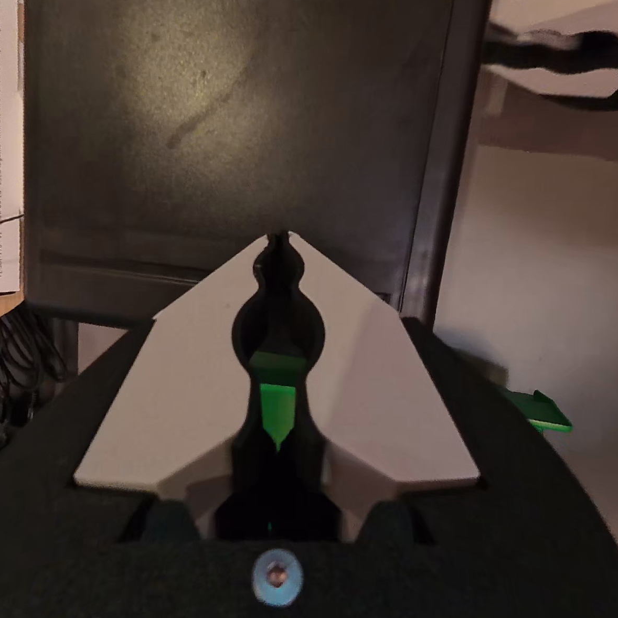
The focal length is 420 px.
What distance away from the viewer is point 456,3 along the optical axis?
0.13 meters

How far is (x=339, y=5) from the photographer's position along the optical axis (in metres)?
0.14

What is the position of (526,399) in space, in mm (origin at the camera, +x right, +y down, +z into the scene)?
(164, 66, 338)

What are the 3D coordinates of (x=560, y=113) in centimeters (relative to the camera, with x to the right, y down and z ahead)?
(19.6, -15.6, 33.5)

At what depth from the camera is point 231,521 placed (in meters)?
0.37

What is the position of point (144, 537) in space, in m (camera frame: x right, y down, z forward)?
(-0.023, 0.031, 0.059)

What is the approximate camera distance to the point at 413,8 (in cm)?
13.5

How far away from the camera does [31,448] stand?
0.221ft

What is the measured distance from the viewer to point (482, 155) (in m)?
0.34

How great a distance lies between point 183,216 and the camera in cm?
15.5

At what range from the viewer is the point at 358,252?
155mm

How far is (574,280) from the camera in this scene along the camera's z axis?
1.198 ft

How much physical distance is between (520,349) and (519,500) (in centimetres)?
34.9
